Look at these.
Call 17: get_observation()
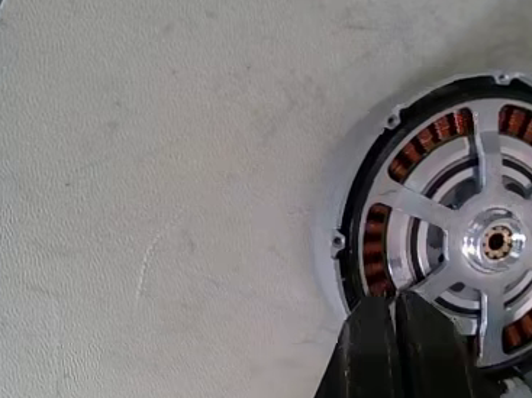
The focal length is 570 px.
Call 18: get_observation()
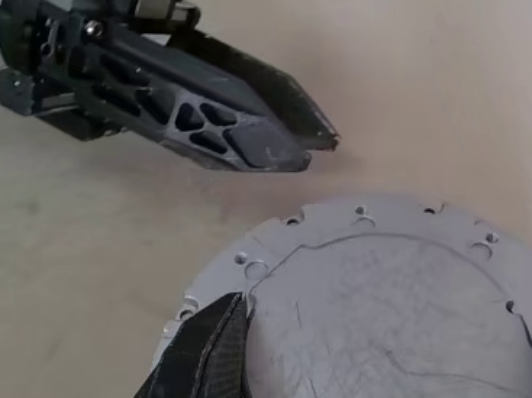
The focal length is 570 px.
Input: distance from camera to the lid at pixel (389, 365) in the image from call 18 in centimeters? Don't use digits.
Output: nine centimetres
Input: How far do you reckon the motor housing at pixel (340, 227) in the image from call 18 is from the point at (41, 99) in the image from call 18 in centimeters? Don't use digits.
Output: eleven centimetres
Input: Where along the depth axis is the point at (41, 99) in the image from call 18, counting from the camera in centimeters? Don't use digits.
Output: eighteen centimetres
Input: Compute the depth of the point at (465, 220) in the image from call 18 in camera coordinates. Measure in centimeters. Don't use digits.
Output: twelve centimetres
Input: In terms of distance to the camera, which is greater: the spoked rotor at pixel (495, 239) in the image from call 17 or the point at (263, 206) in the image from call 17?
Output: the point at (263, 206) in the image from call 17
